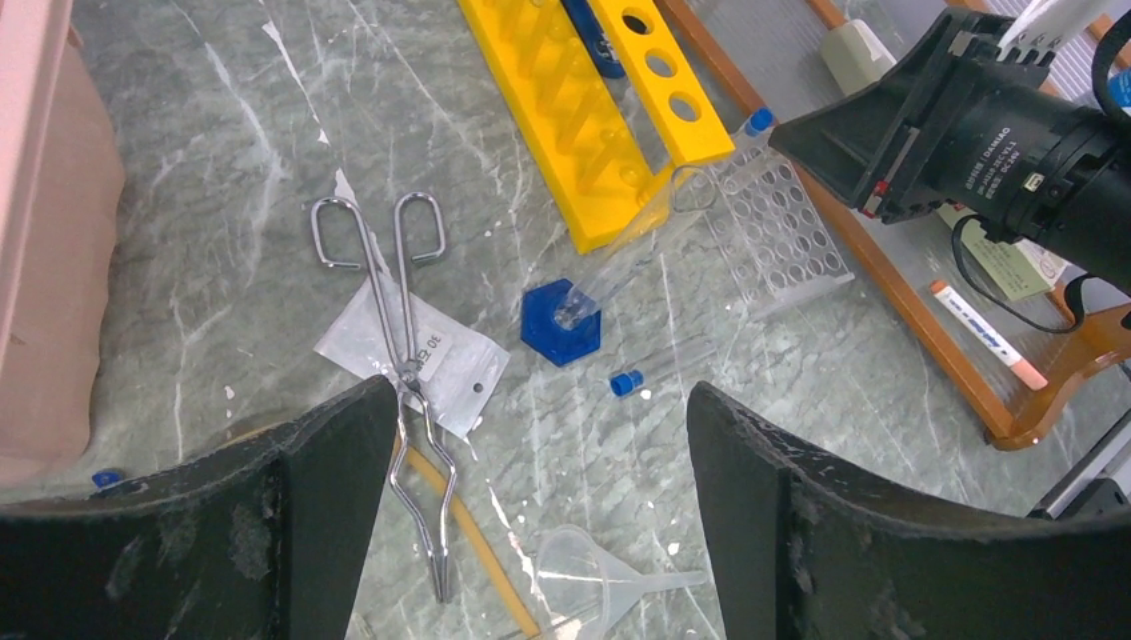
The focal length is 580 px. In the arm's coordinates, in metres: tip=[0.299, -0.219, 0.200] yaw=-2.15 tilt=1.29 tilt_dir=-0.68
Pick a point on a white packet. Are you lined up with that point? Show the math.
White packet: pixel (460, 356)
Going straight down, the gripper lands at: (442, 477)
Error right in the image ≈ 0.004 m
Error up in the image ≈ 0.070 m
Image right, in the arm's axes = (cos(yaw), sin(yaw)) = (cos(-2.15), sin(-2.15)) = (-0.547, -0.837)
Image up, in the arm's axes = (-sin(yaw), cos(yaw)) = (0.837, -0.547)
Move = error right × image right + error up × image up = 0.004 × (-0.547, -0.837) + 0.070 × (0.837, -0.547) = (0.056, -0.042) m
Target = tip + move = (0.299, -0.219) + (0.056, -0.042) = (0.355, -0.261) m
Distance to move = √(0.056² + (-0.042)²) = 0.070 m
Lined up (within 0.02 m)? 0.070 ≥ 0.02, so no
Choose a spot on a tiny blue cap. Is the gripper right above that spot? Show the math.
Tiny blue cap: pixel (626, 380)
Going straight down, the gripper lands at: (442, 477)
Error right in the image ≈ 0.107 m
Error up in the image ≈ 0.064 m
Image right, in the arm's axes = (cos(yaw), sin(yaw)) = (cos(-2.15), sin(-2.15)) = (-0.547, -0.837)
Image up, in the arm's axes = (-sin(yaw), cos(yaw)) = (0.837, -0.547)
Move = error right × image right + error up × image up = 0.107 × (-0.547, -0.837) + 0.064 × (0.837, -0.547) = (-0.005, -0.125) m
Target = tip + move = (0.299, -0.219) + (-0.005, -0.125) = (0.294, -0.344) m
Distance to move = √((-0.005)² + (-0.125)²) = 0.125 m
Lined up (within 0.02 m)? 0.125 ≥ 0.02, so no
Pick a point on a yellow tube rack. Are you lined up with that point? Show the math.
Yellow tube rack: pixel (599, 176)
Going straight down, the gripper lands at: (442, 477)
Error right in the image ≈ 0.088 m
Error up in the image ≈ 0.206 m
Image right, in the arm's axes = (cos(yaw), sin(yaw)) = (cos(-2.15), sin(-2.15)) = (-0.547, -0.837)
Image up, in the arm's axes = (-sin(yaw), cos(yaw)) = (0.837, -0.547)
Move = error right × image right + error up × image up = 0.088 × (-0.547, -0.837) + 0.206 × (0.837, -0.547) = (0.124, -0.186) m
Target = tip + move = (0.299, -0.219) + (0.124, -0.186) = (0.423, -0.405) m
Distance to move = √(0.124² + (-0.186)²) = 0.224 m
Lined up (within 0.02 m)? 0.224 ≥ 0.02, so no
